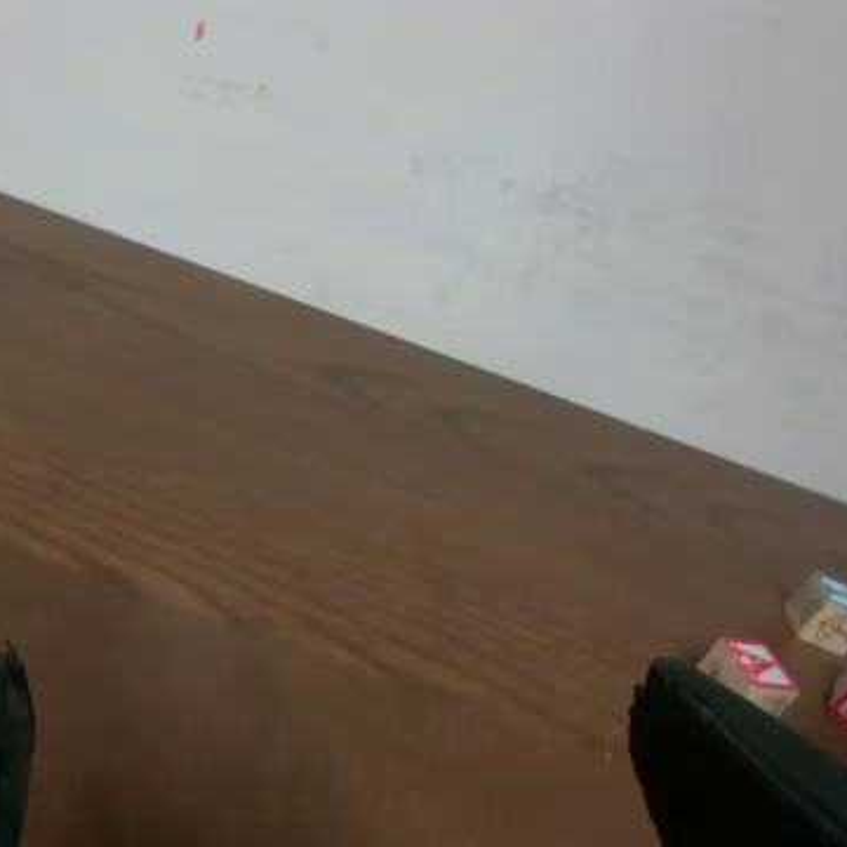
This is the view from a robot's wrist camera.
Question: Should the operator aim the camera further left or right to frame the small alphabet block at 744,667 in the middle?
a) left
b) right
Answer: b

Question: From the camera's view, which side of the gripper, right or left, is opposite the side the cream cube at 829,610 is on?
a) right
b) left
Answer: b

